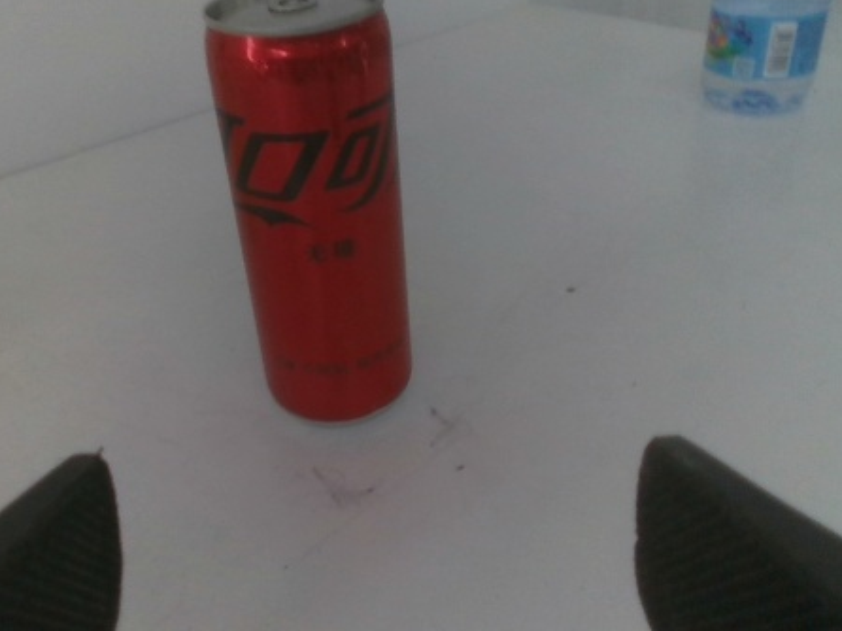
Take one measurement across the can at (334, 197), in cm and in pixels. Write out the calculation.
Physical size ≈ 5.3 cm
Opposite edges: (235, 210), (400, 189)
Size in the image = sqrt((400 - 235)^2 + (210 - 189)^2) = 166 px
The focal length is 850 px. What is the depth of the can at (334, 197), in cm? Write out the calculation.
Distance from the camera = focal length * physical size / size in the image = 850 * 5.3 / 166 = 27.1 cm
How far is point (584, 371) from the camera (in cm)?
33.3
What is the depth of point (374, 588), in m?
0.253
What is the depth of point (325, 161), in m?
0.249
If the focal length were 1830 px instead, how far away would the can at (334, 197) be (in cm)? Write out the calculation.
Distance from the camera = focal length * physical size / size in the image = 1830 * 5.3 / 166 = 58.4 cm
